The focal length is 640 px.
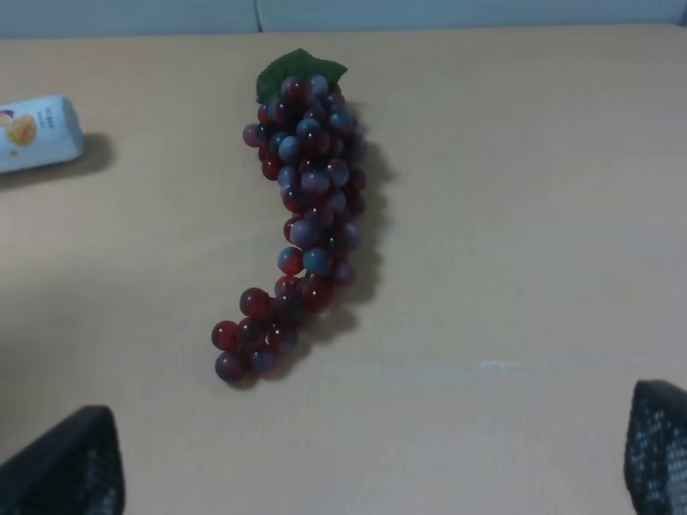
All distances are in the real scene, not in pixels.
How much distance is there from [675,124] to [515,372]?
0.29 meters

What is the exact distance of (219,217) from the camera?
0.49m

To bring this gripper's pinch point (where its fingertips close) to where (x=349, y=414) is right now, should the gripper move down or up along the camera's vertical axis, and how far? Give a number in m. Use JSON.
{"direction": "down", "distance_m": 0.059}

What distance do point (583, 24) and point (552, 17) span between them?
32mm

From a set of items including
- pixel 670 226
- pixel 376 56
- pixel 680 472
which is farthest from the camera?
pixel 376 56

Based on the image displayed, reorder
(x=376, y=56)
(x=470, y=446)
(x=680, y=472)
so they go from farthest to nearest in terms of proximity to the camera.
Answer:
1. (x=376, y=56)
2. (x=470, y=446)
3. (x=680, y=472)

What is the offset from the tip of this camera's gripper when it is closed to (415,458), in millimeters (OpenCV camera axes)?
(37, 79, 241)

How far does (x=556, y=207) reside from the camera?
48.3 centimetres

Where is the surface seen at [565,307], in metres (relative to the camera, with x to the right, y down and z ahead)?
(0.146, 0.030, 0.424)

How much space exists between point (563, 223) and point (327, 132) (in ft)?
0.60

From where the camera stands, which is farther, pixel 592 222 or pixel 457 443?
pixel 592 222

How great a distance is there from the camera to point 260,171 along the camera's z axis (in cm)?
52.1

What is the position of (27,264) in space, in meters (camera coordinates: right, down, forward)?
(-0.224, 0.002, 0.465)

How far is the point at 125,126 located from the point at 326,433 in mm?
341

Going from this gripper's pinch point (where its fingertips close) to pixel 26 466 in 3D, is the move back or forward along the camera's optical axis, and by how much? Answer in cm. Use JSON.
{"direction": "back", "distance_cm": 2.7}

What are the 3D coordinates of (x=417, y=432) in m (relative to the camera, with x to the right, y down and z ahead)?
(0.043, 0.098, 0.371)

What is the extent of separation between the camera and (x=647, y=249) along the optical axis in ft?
1.49

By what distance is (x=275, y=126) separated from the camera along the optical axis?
488 millimetres

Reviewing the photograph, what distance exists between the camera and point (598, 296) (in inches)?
16.88

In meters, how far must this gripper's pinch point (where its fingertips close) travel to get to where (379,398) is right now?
0.27

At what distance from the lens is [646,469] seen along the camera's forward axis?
12.1 cm

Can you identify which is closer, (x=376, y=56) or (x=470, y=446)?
(x=470, y=446)

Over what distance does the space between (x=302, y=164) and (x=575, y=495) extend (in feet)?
0.87

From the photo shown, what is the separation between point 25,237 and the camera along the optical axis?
48.3 centimetres

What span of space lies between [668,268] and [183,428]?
1.090ft

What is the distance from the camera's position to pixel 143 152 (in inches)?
21.33

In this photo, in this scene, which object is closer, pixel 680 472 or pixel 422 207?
pixel 680 472
